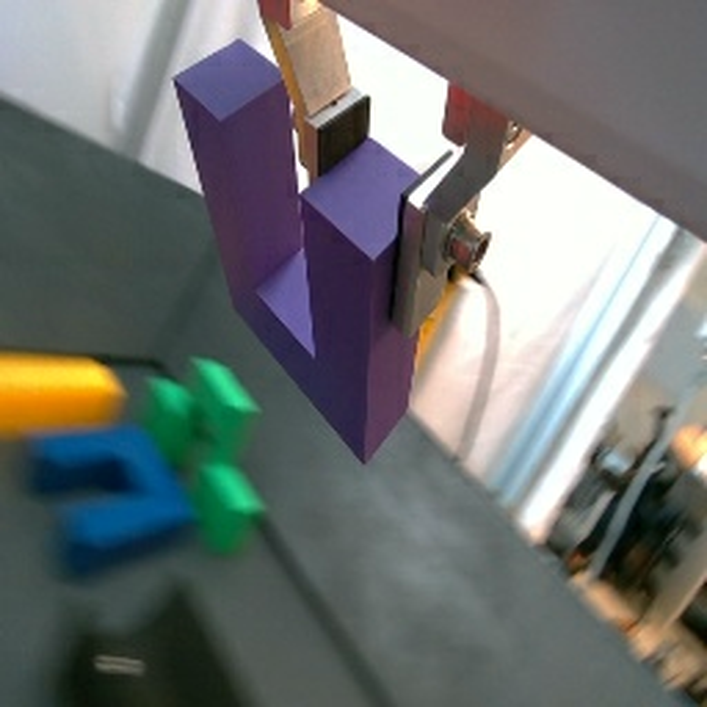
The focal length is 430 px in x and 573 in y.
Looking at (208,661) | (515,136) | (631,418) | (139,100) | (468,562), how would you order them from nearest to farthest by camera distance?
(515,136)
(208,661)
(468,562)
(139,100)
(631,418)

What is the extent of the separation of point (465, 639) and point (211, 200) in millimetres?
399

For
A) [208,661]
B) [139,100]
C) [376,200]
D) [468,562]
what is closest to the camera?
[376,200]

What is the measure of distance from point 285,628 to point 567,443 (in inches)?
14.48

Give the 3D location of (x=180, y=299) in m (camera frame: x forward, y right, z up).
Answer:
(0.630, -0.240, 0.062)

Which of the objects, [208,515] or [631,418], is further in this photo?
[631,418]

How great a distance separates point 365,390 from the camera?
0.515ft

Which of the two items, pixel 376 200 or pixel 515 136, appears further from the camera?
pixel 376 200

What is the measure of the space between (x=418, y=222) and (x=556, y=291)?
511mm

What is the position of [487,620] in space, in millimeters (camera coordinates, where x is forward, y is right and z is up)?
(437, 145, -201)

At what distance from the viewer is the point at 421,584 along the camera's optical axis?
454 mm

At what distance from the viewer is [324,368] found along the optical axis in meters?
0.173

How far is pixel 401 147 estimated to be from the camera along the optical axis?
671mm

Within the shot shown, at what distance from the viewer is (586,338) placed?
1.658 feet

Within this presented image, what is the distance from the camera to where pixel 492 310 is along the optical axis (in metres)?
0.586

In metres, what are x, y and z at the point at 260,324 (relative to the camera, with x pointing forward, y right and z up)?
(0.210, -0.041, 0.012)

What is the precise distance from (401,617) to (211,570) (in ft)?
0.633

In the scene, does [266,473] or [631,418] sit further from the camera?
[631,418]

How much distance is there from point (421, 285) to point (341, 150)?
41mm

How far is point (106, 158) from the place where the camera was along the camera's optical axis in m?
0.539

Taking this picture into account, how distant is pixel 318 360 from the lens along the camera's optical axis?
175 millimetres

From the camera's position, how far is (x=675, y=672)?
7.536ft

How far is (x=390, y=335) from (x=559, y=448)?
46.3 centimetres
